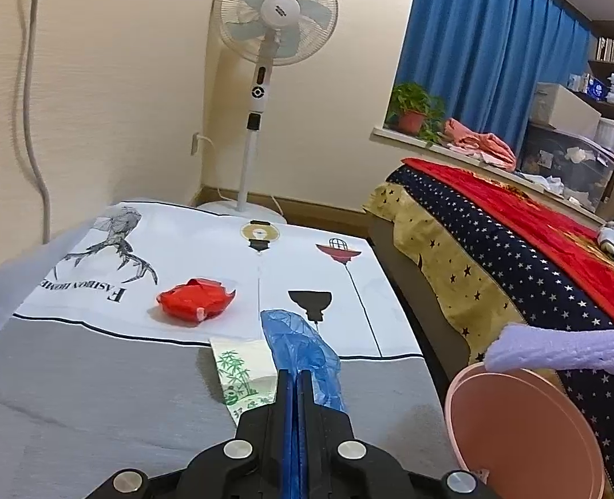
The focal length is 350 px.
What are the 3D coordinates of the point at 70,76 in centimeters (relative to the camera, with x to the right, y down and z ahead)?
(-28.9, -22.9, 32.9)

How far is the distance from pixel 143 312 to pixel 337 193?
4.621 ft

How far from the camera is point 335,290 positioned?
47.2 centimetres

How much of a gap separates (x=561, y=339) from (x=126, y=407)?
1.089 feet

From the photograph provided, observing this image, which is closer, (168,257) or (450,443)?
(450,443)

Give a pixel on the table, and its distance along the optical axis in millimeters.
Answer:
(67, 406), 217 millimeters

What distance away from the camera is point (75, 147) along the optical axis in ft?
1.317

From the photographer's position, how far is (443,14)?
1845 millimetres

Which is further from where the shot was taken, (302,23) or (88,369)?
(302,23)

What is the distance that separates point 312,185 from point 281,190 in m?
0.149

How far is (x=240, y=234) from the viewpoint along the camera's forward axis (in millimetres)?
562

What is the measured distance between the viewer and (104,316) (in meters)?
0.328

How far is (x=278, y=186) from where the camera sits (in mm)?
1622

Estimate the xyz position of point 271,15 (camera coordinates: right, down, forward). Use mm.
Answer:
(-109, -794, 996)

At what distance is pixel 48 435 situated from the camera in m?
0.186

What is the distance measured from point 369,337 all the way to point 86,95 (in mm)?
496

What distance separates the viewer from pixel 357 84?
1.455 metres

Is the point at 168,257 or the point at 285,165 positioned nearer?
the point at 168,257
